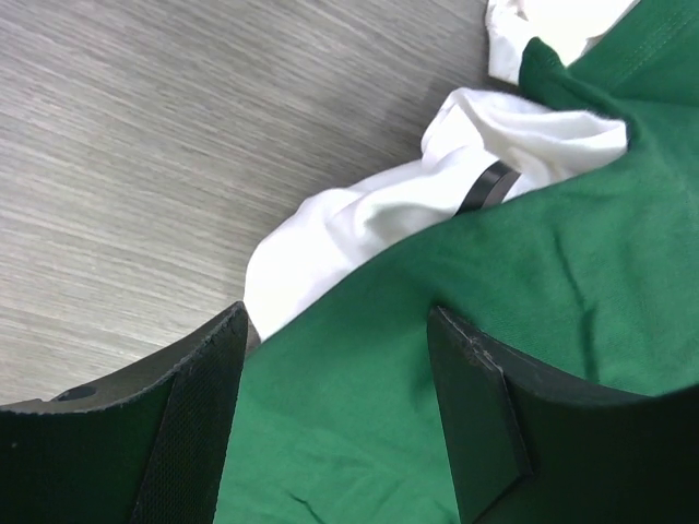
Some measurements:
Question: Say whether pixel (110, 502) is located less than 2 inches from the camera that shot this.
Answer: No.

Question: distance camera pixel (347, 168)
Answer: Pixel (347, 168) sits about 8.9 inches away.

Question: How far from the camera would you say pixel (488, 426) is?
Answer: The camera is 3.6 inches from pixel (488, 426).

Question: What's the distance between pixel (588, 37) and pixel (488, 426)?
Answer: My estimate is 8.6 inches.

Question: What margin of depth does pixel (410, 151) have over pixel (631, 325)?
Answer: That's about 3.1 inches.

